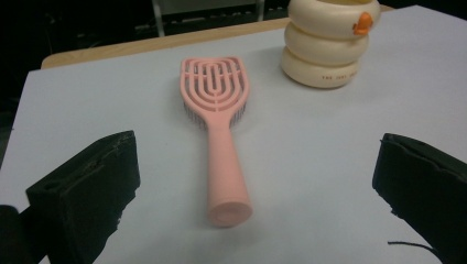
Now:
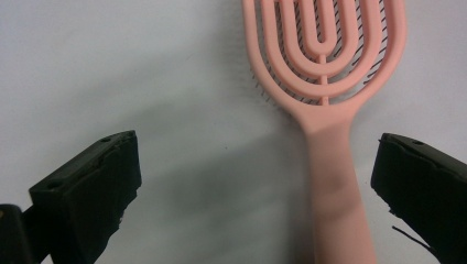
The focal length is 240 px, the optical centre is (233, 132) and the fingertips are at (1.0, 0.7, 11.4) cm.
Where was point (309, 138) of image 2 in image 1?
[208, 125]
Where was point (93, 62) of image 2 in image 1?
[98, 109]
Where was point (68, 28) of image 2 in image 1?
[89, 96]
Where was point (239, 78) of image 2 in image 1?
[180, 117]
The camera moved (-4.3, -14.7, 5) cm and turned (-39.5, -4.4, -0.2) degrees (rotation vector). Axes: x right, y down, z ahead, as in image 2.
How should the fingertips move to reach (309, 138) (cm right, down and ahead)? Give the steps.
Match in image 1: (208, 125)
Lens distortion: small
Without the rotation = (208, 125) rotated by (39.5, 4.4, 0.2) degrees = (223, -77)
Shift in y = -77 − 138 = -215 px
Pixels from centre = -77 − 132 = -209 px
Depth = (focal length × move down − pixels from centre × move ahead) ÷ shift = (240 × (-14.7) − (-209) × 5) ÷ (-215) = (-3528 − (-1045)) ÷ (-215) = -2483 ÷ (-215) = 11.5 cm
Right of the camera = (x − centre x) × depth ÷ focal length = (309 − 233) × 11.5 ÷ 240 = 3.6 cm
Down from the camera = (y − centre y) × depth ÷ focal length = (138 − 132) × 11.5 ÷ 240 = 0.3 cm
Offset = (right, down, depth) − fingertips = (3.6, 0.3, 11.5) − (1.0, 0.7, 11.4) = (2.6, -0.4, 0.1) cm
Between the fingers? maybe
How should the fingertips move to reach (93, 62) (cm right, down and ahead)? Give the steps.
Match in image 1: (98, 109)
Lens distortion: small
Without the rotation = (98, 109) rotated by (39.5, 4.4, 0.2) degrees = (75, -101)
Shift in y = -101 − 62 = -163 px
Pixels from centre = -101 − 132 = -233 px
Depth = (focal length × move down − pixels from centre × move ahead) ÷ shift = (240 × (-14.7) − (-233) × 5) ÷ (-163) = (-3528 − (-1165)) ÷ (-163) = -2363 ÷ (-163) = 14.5 cm
Right of the camera ≈ -8.6 cm
Down from the camera ≈ -4.3 cm
Offset = (right, down, depth) − fingertips = (-8.6, -4.3, 14.5) − (1.0, 0.7, 11.4) = (-9.6, -5.0, 3.1) cm
Between the fingers? no
